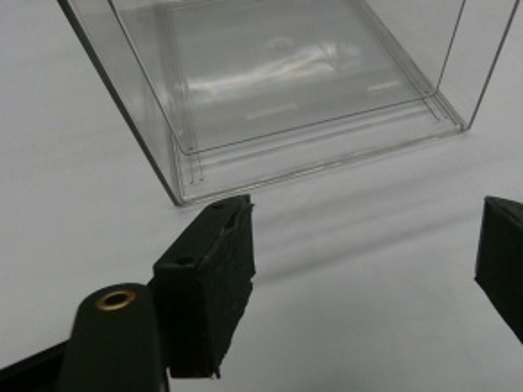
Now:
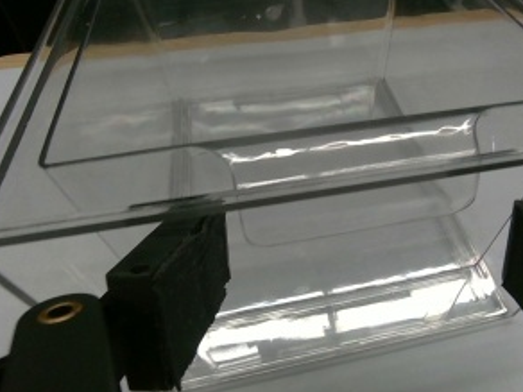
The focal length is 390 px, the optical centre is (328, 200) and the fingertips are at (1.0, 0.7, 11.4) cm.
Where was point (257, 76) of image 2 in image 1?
out of view
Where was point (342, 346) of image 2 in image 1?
[328, 161]
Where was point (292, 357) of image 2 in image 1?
[286, 173]
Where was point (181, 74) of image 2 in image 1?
out of view
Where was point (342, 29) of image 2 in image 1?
out of view
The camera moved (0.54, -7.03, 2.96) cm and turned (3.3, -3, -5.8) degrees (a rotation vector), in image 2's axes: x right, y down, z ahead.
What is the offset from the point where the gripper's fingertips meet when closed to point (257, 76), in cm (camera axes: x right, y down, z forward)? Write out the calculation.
In image 1: out of view, so can't triangulate
Depth by eye ≈ 26.4 cm
Right of the camera = (x - centre x) * depth / focal length = (257 - 328) * 26.4 / 390 = -4.8 cm
Down from the camera = (y - centre y) * depth / focal length = (76 - 200) * 26.4 / 390 = -8.4 cm
From the fingertips = (right, down, depth) - fingertips = (-4.8, -8.4, 26.4) - (1.0, 0.7, 11.4) = (-5.8, -9.1, 15.0) cm
Would the fingertips close on that exact spot? no
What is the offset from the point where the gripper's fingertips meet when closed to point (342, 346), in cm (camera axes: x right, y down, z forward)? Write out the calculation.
In image 1: (328, 161)
Lens distortion: small
Without the rotation = (328, 161) rotated by (-3.3, 3, 5.8) degrees = (351, 185)
Parallax in y = 185 - 346 = -161 px
Pixels from centre = 185 - 200 = -15 px
Depth = (focal length * move down - pixels from centre * move ahead) / parallax = (390 * (-7.03) - (-15) * 2.96) / (-161) = (-2741.7 - (-44.4)) / (-161) = -2697.3 / (-161) = 16.8 cm
Right of the camera = (x - centre x) * depth / focal length = (342 - 328) * 16.8 / 390 = 0.6 cm
Down from the camera = (y - centre y) * depth / focal length = (346 - 200) * 16.8 / 390 = 6.3 cm
From the fingertips = (right, down, depth) - fingertips = (0.6, 6.3, 16.8) - (1.0, 0.7, 11.4) = (-0.4, 5.6, 5.4) cm
Would the fingertips close on that exact spot? no
